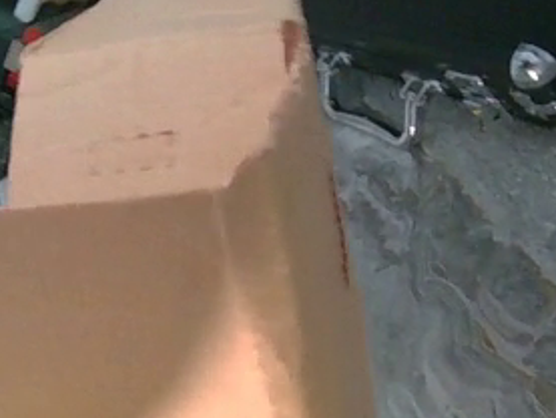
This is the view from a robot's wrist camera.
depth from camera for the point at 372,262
Somewhere near 466 millimeters.
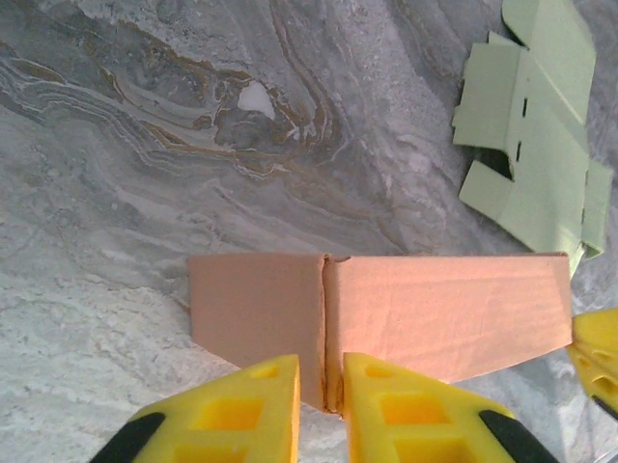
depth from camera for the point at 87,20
Somewhere near 154 millimeters.
